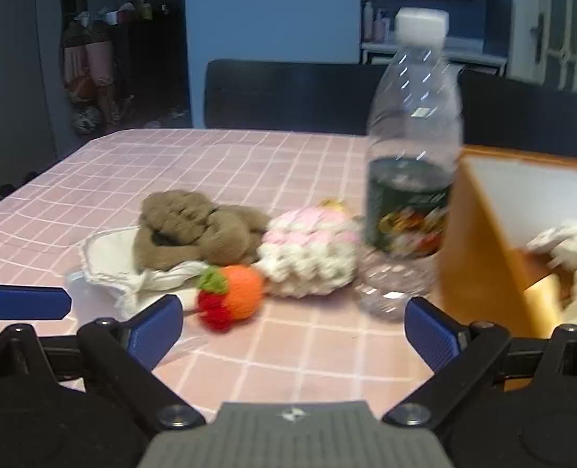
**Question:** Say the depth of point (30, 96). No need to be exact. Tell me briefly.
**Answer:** Estimated at 217 cm.

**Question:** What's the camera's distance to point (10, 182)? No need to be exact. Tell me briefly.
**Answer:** Roughly 213 cm from the viewpoint.

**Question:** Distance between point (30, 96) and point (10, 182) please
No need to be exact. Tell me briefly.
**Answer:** That's roughly 60 cm.

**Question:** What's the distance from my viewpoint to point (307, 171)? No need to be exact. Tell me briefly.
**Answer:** Its depth is about 56 cm.

